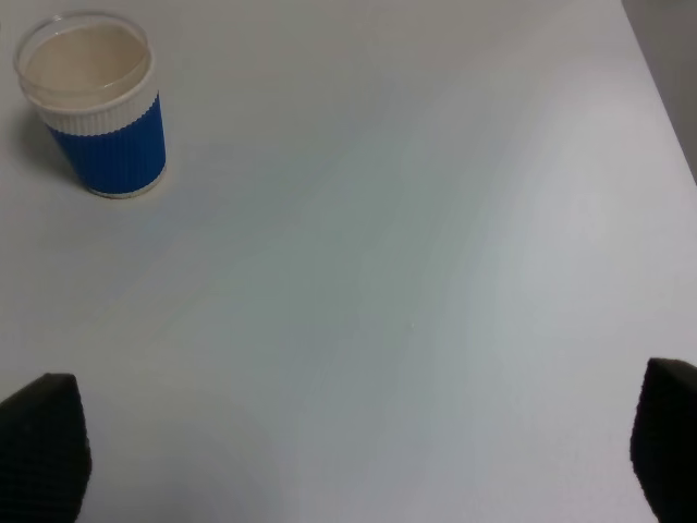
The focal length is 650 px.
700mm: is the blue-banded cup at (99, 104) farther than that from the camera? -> nope
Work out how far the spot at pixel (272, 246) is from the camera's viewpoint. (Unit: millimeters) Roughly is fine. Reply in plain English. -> The depth is 416mm.
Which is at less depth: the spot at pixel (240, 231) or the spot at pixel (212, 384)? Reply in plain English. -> The spot at pixel (212, 384), it seems.
